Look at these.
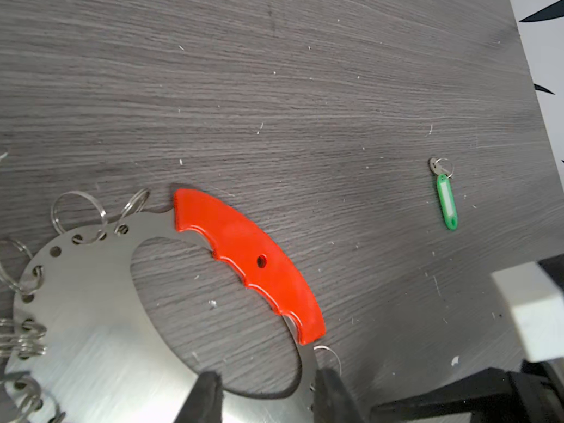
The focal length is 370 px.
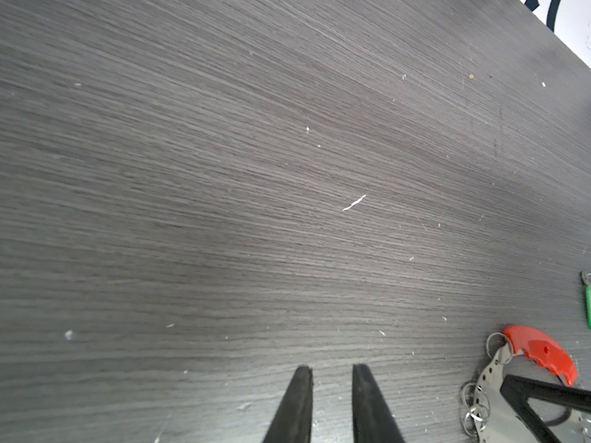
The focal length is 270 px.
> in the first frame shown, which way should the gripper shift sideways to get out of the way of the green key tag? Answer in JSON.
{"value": "left"}
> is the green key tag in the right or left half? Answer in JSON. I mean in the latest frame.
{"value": "right"}
